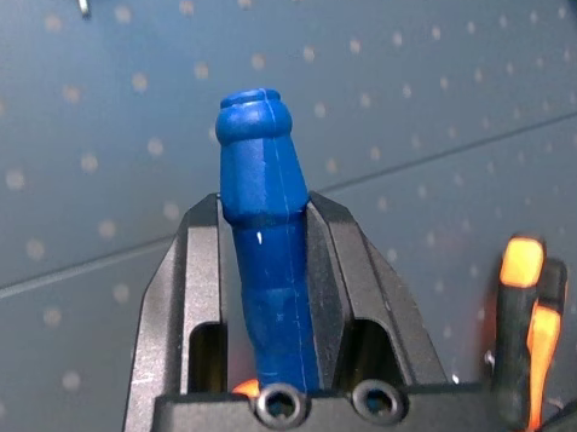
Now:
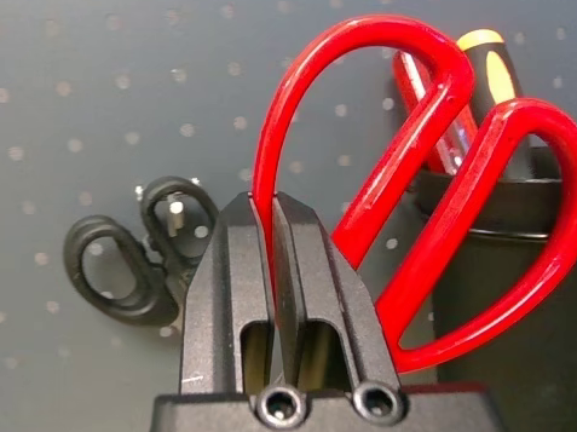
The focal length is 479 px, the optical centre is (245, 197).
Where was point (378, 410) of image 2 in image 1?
on the gripper
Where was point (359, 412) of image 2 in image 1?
on the gripper
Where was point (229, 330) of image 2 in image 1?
moved
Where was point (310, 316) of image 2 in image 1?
moved
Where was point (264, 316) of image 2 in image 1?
moved
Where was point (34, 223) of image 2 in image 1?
out of view
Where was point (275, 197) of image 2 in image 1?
moved
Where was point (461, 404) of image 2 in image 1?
on the gripper
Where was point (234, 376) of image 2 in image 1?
on the gripper
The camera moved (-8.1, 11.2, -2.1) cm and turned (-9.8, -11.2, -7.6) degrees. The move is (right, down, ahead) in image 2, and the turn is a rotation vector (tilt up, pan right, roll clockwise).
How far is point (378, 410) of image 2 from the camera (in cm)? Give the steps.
Match in image 1: it moves with the camera, so can't triangulate
Depth ≈ 9.8 cm
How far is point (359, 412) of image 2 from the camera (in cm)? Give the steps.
Match in image 1: it moves with the camera, so can't triangulate
Depth ≈ 9.5 cm
